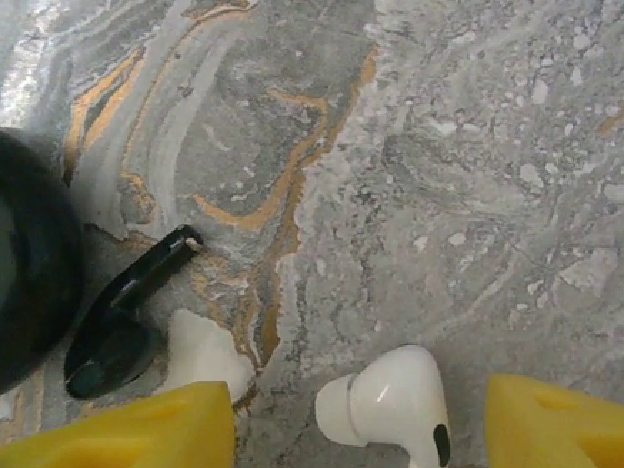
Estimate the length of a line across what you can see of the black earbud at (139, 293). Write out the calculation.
Real size: about 3.0 cm
Edges: (88, 398), (170, 233)
Size in the image = sqrt((170 - 88)^2 + (398 - 233)^2) = 184 px
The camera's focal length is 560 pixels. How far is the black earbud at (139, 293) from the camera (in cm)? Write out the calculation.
Distance from the camera = focal length * real size / size in the image = 560 * 3.0 / 184 = 9.1 cm
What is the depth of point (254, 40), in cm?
10.4
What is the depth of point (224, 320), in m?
0.10
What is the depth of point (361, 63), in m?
0.10
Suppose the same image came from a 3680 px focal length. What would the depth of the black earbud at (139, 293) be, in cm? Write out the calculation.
Distance from the camera = focal length * real size / size in the image = 3680 * 3.0 / 184 = 60.0 cm
